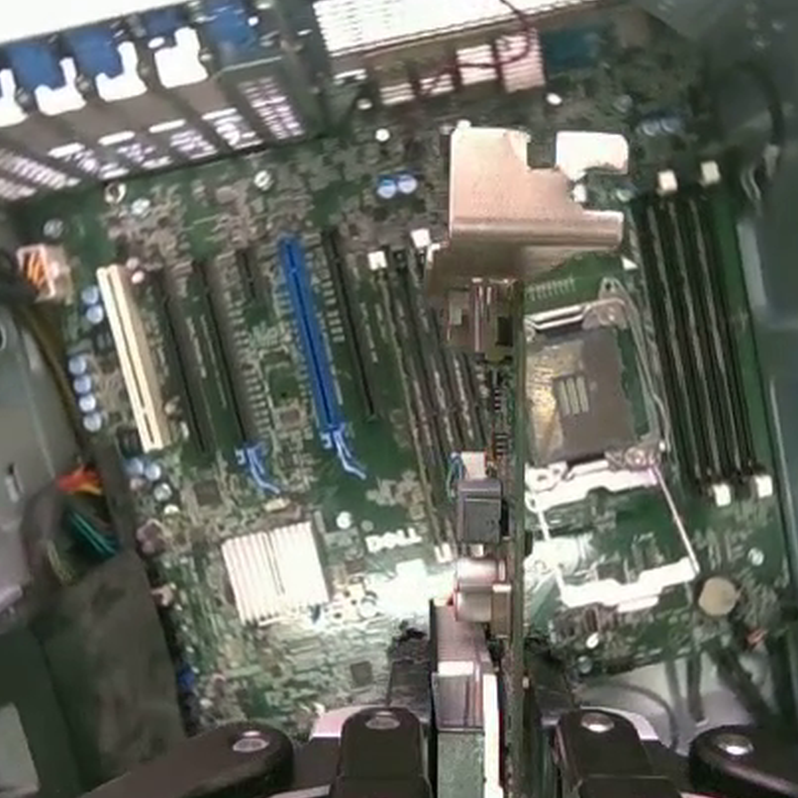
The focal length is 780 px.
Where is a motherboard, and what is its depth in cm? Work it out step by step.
Position in the image: (284, 400)
Opposite edges: (117, 491), (746, 306)
Span in pixels = sqrt((746 - 117)^2 + (491 - 306)^2) = 656 px
Actual span: about 31.2 cm
Depth = focal length * actual span / span in pixels = 780 * 31.2 / 656 = 37.1 cm
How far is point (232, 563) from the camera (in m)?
0.374
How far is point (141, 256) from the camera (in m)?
0.362
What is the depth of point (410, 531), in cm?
38.1
